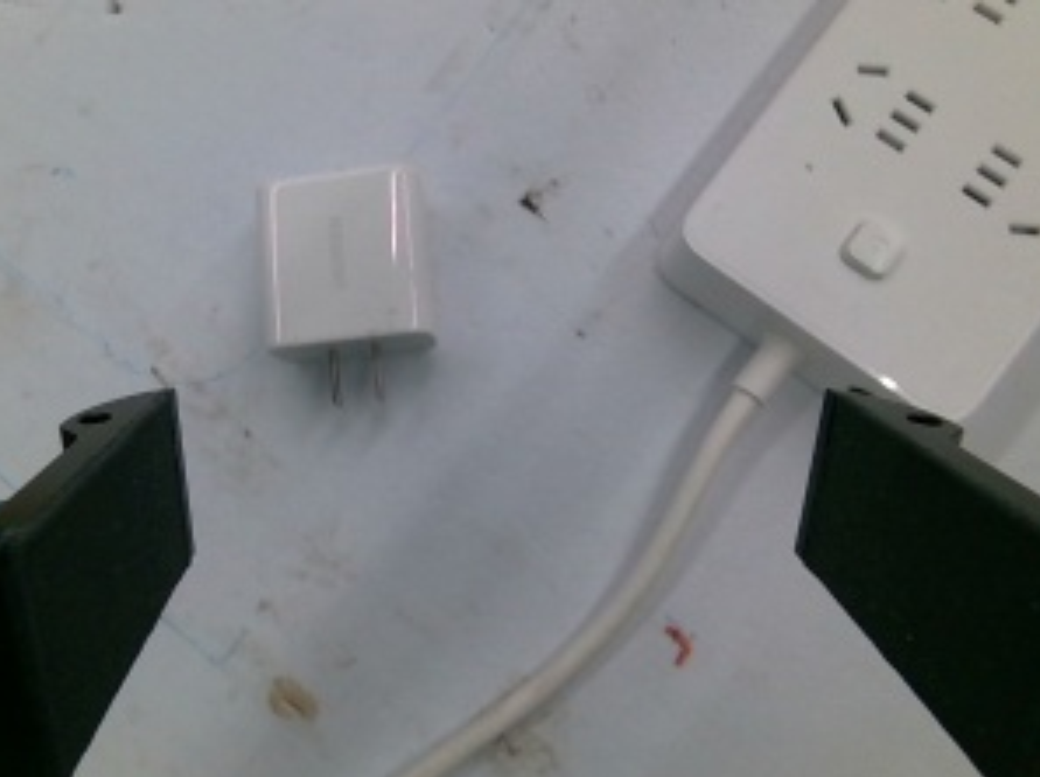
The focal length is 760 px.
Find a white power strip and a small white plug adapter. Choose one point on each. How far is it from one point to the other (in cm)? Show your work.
White power strip: at (978, 159), depth ≈ 19.2 cm
Small white plug adapter: at (344, 260), depth ≈ 20.8 cm
Gap across the image ≈ 16.5 cm
Depth gap = 20.8 - 19.2 = 1.6 cm
Total distance = √(gap across the image² + depth gap²) = √(16.5² + 1.6²) = 16.6 cm
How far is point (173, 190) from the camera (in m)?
0.245
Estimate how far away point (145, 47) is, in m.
0.251
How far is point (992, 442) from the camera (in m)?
0.212
